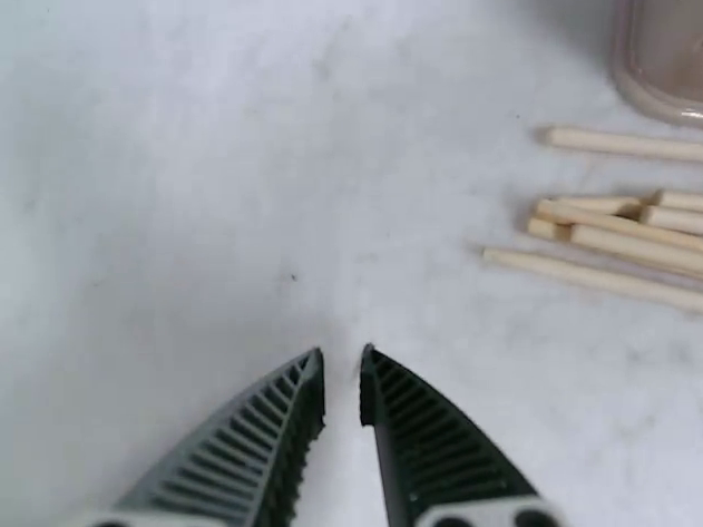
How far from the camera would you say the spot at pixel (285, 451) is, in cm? 9.6 centimetres.
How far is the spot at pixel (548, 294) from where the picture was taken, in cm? 14.0 centimetres.
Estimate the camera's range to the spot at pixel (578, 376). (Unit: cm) 13.5 centimetres.
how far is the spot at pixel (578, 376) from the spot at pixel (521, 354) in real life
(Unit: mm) 16 millimetres.
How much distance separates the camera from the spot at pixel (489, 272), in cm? 14.2 centimetres.
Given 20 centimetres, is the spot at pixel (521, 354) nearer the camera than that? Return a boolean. True
